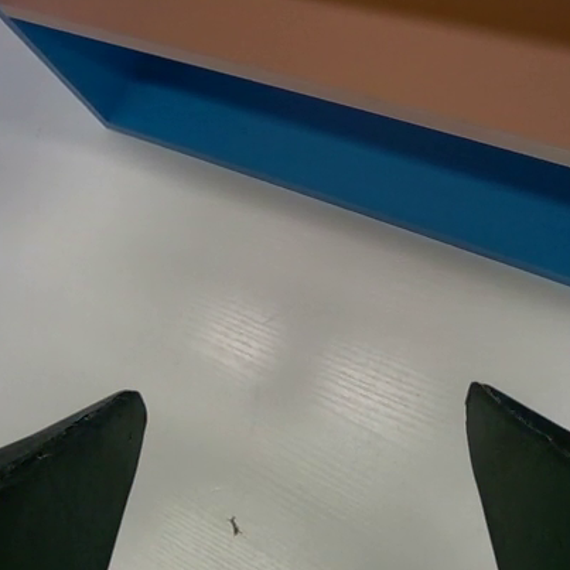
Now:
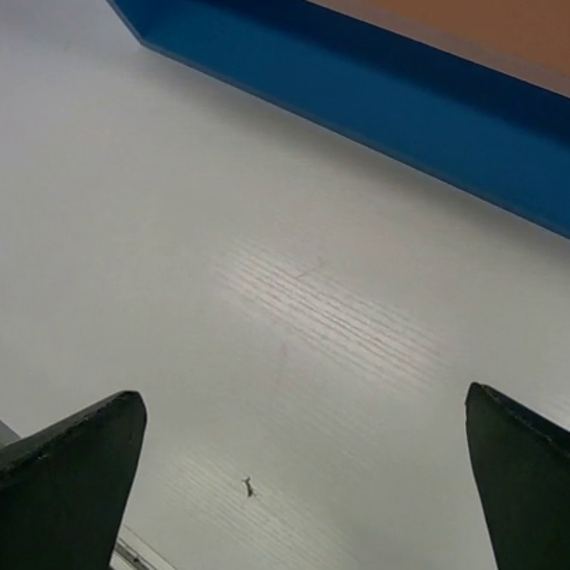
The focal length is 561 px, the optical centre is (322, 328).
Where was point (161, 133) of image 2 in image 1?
[129, 204]
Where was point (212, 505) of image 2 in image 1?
[201, 548]
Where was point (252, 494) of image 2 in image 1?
[238, 532]
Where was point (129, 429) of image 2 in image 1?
on the gripper
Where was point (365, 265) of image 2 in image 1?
[326, 305]
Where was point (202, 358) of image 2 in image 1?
[181, 407]
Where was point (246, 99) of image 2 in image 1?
[205, 167]
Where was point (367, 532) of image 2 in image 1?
[350, 556]
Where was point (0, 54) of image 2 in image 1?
out of view
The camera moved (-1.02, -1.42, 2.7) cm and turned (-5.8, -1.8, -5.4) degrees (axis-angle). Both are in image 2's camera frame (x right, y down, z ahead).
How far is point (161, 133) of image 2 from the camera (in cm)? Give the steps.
Match in image 1: (129, 204)
Lens distortion: small
With the camera's turn undone = (129, 204) rotated by (5.8, 1.8, 5.4) degrees = (159, 127)
Parallax in y = 127 − 133 = -6 px, too small to triangulate
Depth by eye ≈ 44.1 cm
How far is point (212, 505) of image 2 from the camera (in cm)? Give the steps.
Match in image 1: (201, 548)
Lens distortion: small
With the camera's turn undone = (201, 548) rotated by (5.8, 1.8, 5.4) degrees = (206, 473)
Parallax in y = 473 − 505 = -32 px
Pixels from centre = 473 − 328 = 145 px
Depth = (focal length × move down − pixels from centre × move ahead) / parallax = (561 × (-1.42) − 145 × 2.7) / (-32) = (-796.62 − 391.5) / (-32) = -1188.12 / (-32) = 37.1 cm
